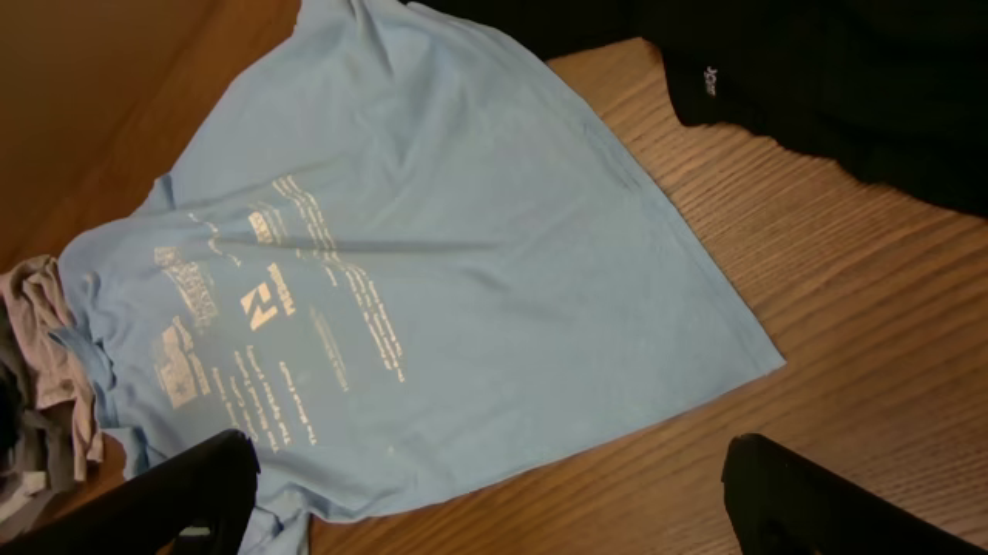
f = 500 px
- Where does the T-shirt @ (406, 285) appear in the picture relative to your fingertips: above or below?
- The T-shirt @ (406, 285) appears above the fingertips in the picture.
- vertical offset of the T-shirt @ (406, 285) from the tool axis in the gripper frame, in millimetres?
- It's 114 millimetres down.
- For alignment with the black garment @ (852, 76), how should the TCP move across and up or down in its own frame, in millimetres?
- Shift 191 millimetres right and 58 millimetres up.
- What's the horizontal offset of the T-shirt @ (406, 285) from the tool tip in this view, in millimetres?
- Best guess: 72 millimetres left.
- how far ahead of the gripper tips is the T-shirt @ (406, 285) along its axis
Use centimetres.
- I'd say 31.1 centimetres.
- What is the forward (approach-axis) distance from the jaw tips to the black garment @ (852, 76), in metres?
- About 0.212 metres.
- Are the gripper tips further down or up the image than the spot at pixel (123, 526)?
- In the image, the gripper tips appear further up.
